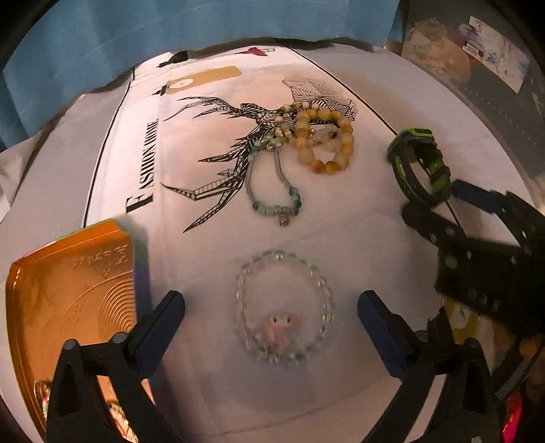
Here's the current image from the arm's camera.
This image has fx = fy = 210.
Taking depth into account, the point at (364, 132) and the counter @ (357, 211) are ten centimetres apart.
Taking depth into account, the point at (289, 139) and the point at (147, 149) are fourteen centimetres apart.
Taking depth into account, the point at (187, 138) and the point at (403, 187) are nineteen centimetres apart.
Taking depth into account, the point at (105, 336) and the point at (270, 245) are fourteen centimetres apart.
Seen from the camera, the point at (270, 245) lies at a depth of thirteen centimetres.
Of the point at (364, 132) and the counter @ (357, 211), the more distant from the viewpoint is the point at (364, 132).
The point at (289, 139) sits sixteen centimetres from the camera.
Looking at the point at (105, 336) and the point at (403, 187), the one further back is the point at (403, 187).
